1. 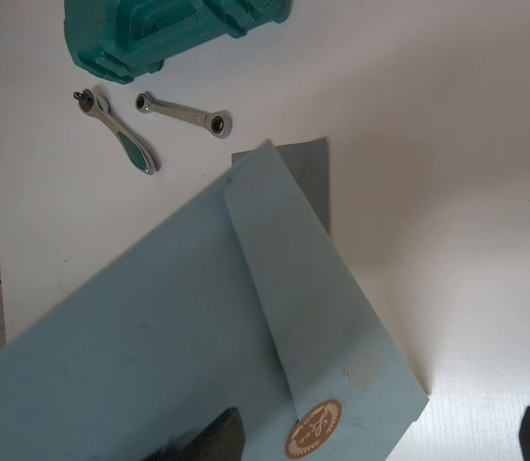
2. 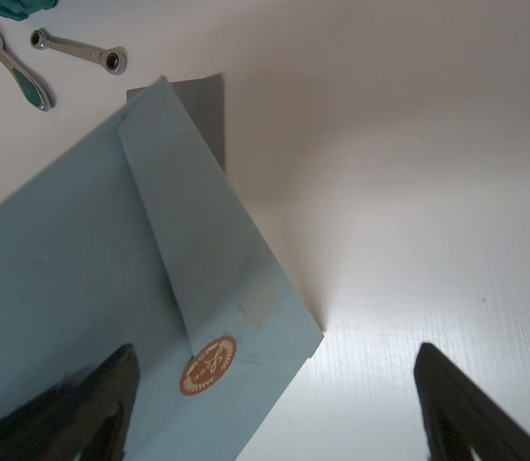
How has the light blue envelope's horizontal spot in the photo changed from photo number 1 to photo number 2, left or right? Left
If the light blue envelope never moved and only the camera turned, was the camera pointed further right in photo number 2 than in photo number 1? Yes
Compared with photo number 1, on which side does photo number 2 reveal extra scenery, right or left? Right
